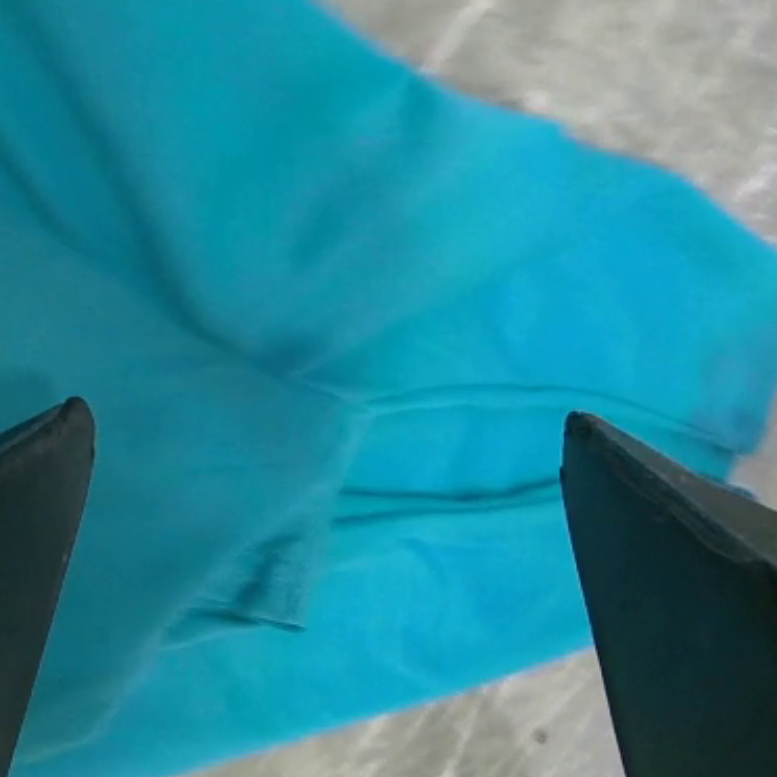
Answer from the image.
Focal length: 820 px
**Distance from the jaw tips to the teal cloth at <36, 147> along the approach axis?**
To be level with the teal cloth at <36, 147>, the gripper must still advance 0.045 m.

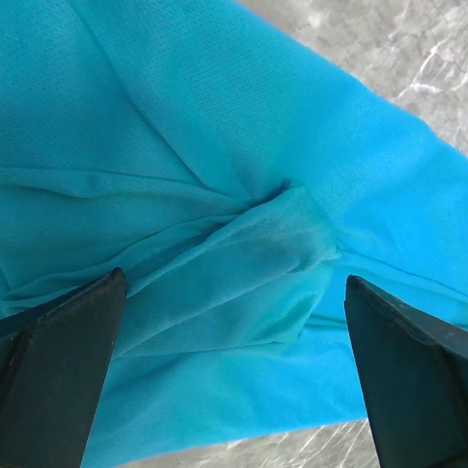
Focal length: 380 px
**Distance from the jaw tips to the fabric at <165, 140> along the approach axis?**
To be level with the fabric, the gripper must still advance 0.038 m.

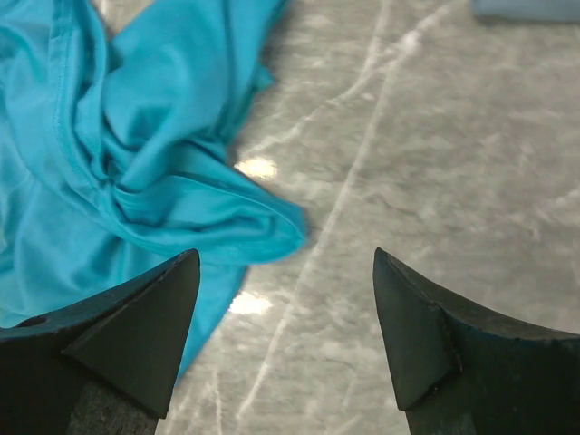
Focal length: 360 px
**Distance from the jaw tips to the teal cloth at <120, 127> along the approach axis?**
To be level with the teal cloth at <120, 127>, the gripper must still advance 0.129 m.

